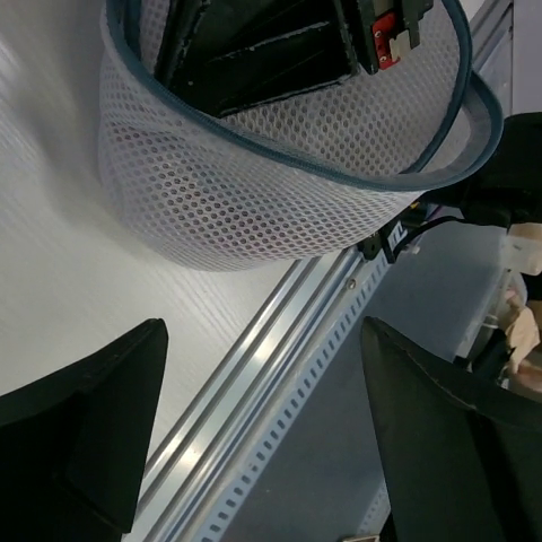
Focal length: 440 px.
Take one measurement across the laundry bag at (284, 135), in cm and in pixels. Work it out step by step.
Real size ≈ 17.7 cm
Opposite edges: (99, 135), (499, 135)
Size in pixels = 499 - 99 = 400 px
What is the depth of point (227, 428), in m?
0.342
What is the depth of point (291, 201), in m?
0.179
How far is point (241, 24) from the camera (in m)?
0.149
